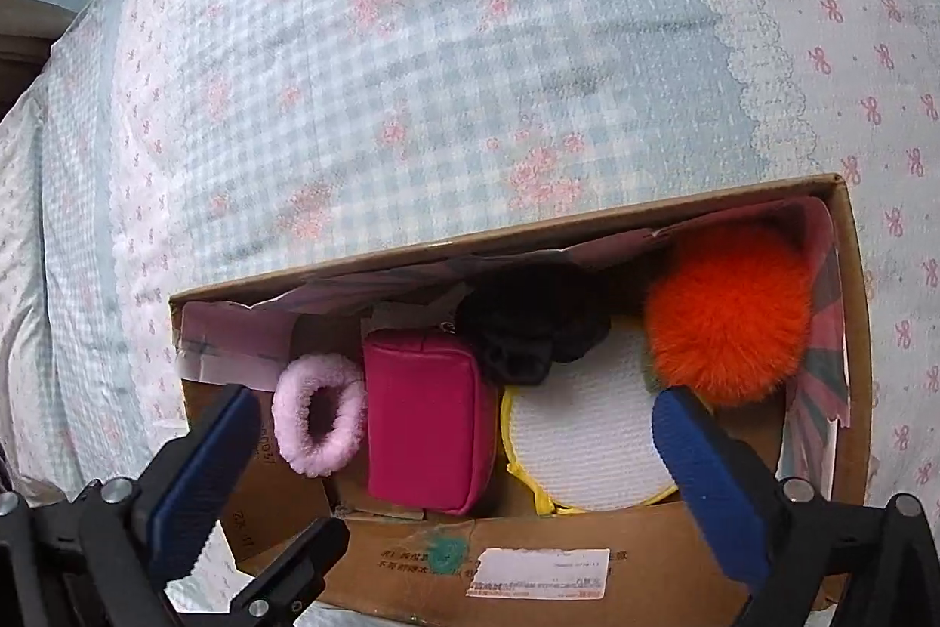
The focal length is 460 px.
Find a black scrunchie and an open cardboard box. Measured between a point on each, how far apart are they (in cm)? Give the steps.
Black scrunchie: at (528, 333), depth ≈ 19.1 cm
Open cardboard box: at (528, 588), depth ≈ 17.2 cm
Difference across the image ≈ 12.1 cm
Depth difference = 19.1 - 17.2 = 1.9 cm
Total distance = sqrt(difference across the image^2 + depth difference^2) = sqrt(12.1^2 + 1.9^2) = 12.2 cm
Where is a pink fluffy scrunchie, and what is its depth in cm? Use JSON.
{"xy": [321, 423], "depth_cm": 25.4}
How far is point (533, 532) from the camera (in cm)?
21.1
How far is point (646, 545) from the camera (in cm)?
17.6
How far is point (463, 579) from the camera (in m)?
0.190
